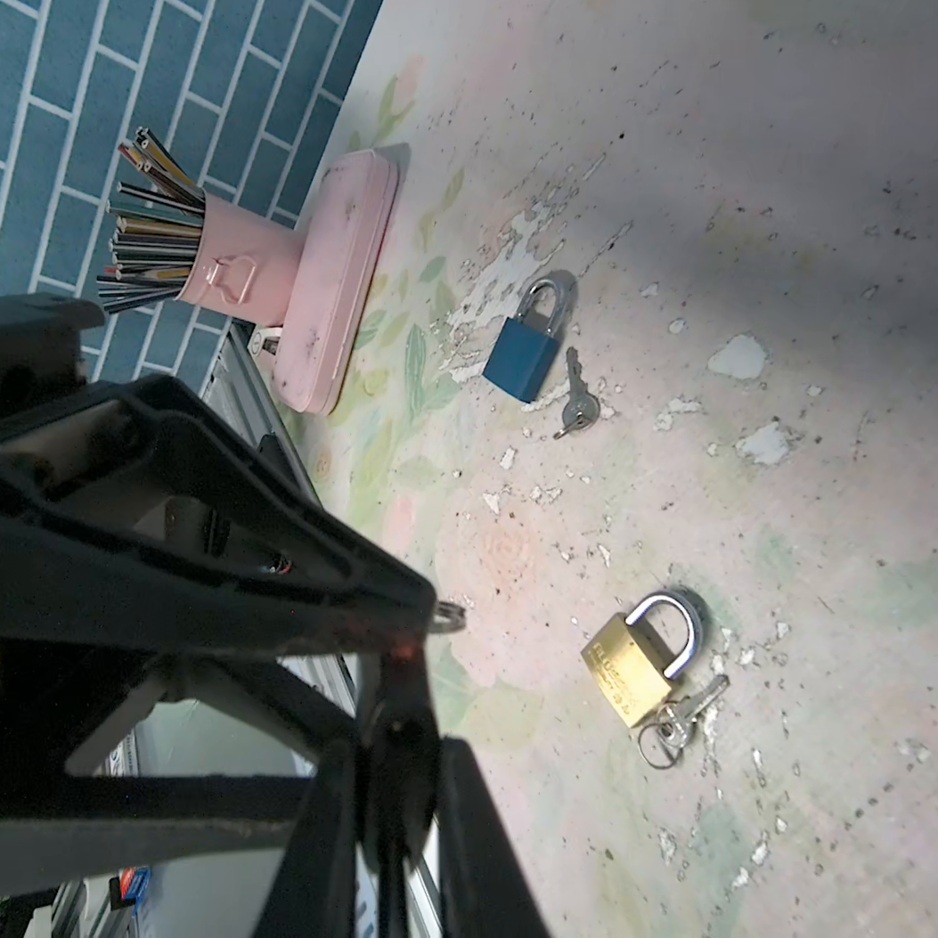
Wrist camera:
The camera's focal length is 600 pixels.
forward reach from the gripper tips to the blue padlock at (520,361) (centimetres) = 24
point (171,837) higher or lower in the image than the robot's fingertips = lower
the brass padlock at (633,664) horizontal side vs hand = right
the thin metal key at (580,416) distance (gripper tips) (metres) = 0.23
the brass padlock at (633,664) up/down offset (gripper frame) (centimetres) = down: 11
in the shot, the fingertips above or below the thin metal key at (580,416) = below
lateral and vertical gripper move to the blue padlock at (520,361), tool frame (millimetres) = right: 75 and down: 29
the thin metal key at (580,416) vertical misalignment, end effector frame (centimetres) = down: 4
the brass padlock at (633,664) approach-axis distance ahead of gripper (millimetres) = 119
